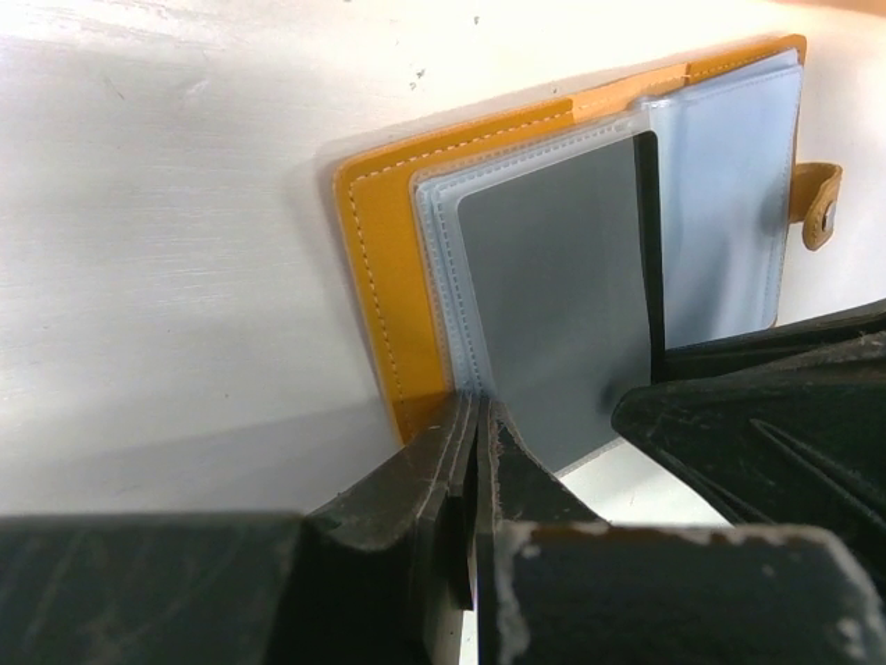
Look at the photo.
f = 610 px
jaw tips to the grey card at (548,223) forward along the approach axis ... 3.1 cm.
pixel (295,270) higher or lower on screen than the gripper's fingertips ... Higher.
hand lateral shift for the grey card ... 1.6 cm to the right.
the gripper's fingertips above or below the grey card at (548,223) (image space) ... Below.
